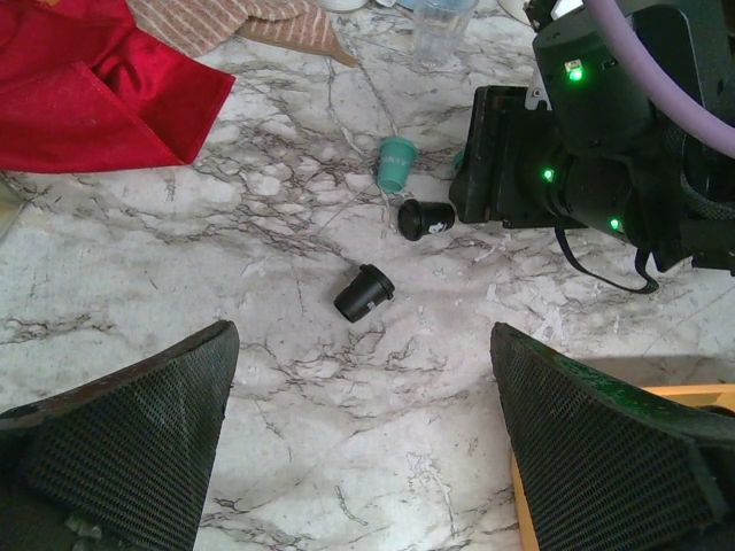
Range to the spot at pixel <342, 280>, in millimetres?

376 millimetres

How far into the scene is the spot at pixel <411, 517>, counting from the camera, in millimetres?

310 millimetres

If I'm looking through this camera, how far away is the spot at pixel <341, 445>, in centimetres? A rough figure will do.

32 centimetres

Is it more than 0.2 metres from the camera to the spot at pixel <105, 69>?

yes

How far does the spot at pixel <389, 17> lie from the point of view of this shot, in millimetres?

519 millimetres

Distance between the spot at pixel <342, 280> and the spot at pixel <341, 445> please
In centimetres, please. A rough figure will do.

13 centimetres

